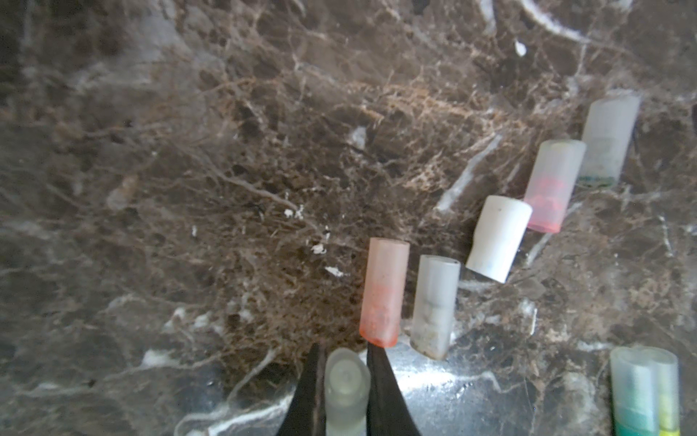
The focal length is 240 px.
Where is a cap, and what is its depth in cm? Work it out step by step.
Location: (347, 389)
Opposite edges: (325, 391), (369, 392)
Size in the image = √((369 − 325)² + (392 − 391)²) = 44 px
Actual size ≈ 1.3 cm
Depth = focal length × actual size / size in the image = 240 × 1.3 / 44 = 7.1 cm
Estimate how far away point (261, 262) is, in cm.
9.2
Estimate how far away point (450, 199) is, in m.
0.106
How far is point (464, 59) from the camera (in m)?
0.102
